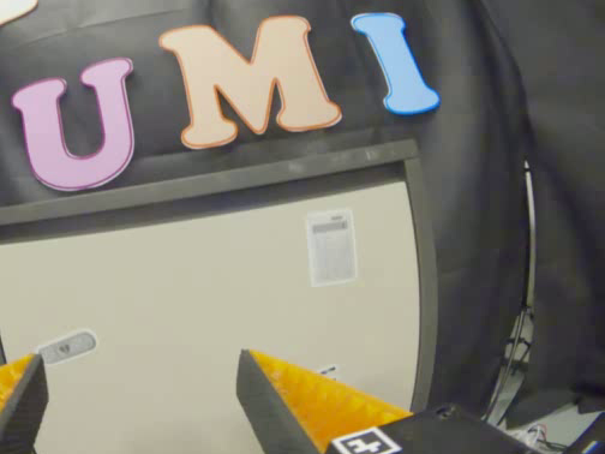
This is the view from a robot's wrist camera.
Could you check if the spot at <217, 284> is closer to the camera than 0.7m? Answer: yes
How far does the spot at <66, 178> lie from the point of view of this shot? A rough figure will do. Reply in plain English. Answer: About 0.69m.
What's nearer the camera in this picture, the spot at <48, 64> or the spot at <153, 418>? Reply in plain English. Answer: The closer one is the spot at <153, 418>.
From this vantage point, how far off is the spot at <161, 285>? A rough figure will do. Reply in plain English. Answer: About 0.26m from the camera.
